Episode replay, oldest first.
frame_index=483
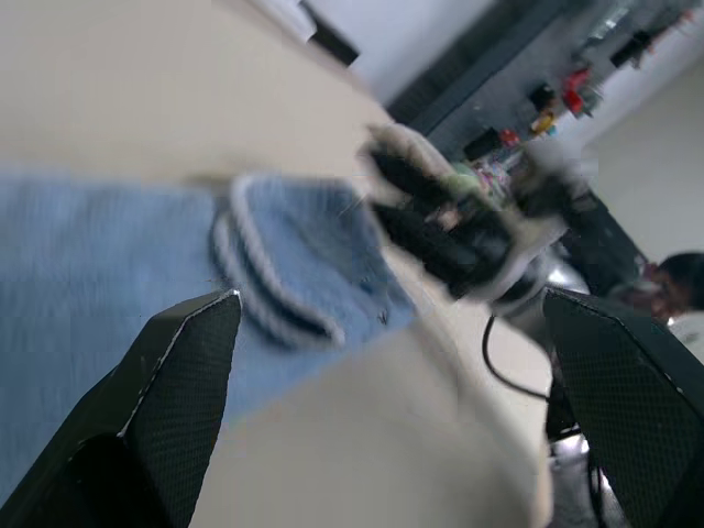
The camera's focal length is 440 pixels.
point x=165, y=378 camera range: 66 mm
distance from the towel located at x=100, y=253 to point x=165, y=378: 109 mm
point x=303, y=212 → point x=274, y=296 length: 89 mm
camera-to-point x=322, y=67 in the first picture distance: 708 mm
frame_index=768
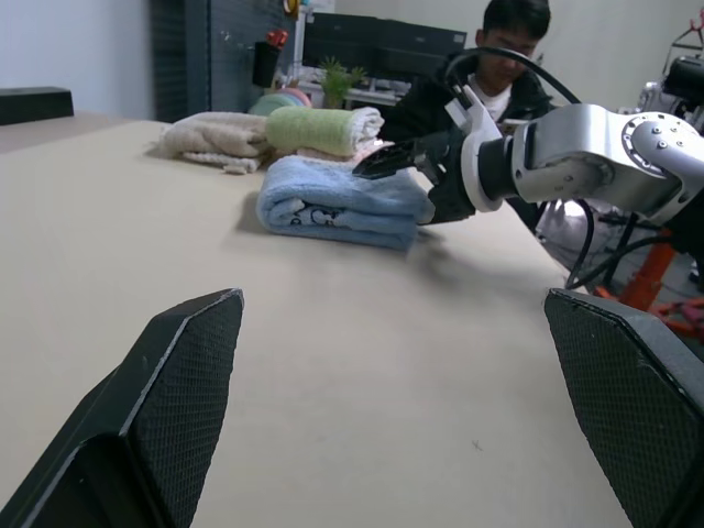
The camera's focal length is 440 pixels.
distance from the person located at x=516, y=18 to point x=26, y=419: 1302 mm
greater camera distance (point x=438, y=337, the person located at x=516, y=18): the person located at x=516, y=18
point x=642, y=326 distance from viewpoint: 73 mm
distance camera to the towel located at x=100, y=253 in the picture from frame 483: 154 mm
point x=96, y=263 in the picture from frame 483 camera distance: 150 mm
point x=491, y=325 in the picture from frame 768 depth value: 282 mm
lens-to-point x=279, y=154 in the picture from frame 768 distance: 595 mm
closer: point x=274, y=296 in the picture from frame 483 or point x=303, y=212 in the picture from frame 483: point x=274, y=296 in the picture from frame 483
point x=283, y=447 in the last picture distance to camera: 170 mm
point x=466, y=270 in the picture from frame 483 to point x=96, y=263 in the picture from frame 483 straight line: 190 mm
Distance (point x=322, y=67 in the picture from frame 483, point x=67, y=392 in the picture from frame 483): 690 mm
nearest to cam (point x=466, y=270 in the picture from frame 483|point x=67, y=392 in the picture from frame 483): point x=67, y=392 in the picture from frame 483
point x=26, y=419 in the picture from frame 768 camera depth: 166 mm
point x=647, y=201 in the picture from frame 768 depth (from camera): 302 mm
